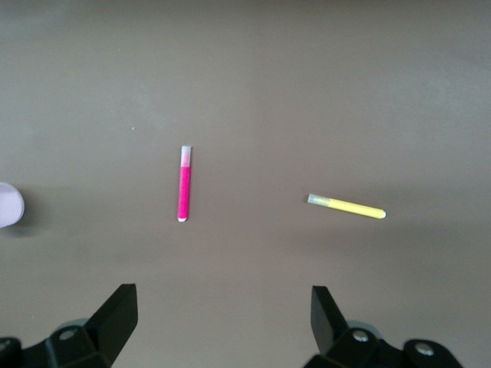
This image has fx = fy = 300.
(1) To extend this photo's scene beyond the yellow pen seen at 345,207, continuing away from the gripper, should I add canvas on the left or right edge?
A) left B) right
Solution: B) right
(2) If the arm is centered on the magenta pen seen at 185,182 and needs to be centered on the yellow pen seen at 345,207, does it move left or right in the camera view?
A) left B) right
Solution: B) right
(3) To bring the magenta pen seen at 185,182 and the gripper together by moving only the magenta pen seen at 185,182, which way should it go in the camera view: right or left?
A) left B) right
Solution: B) right
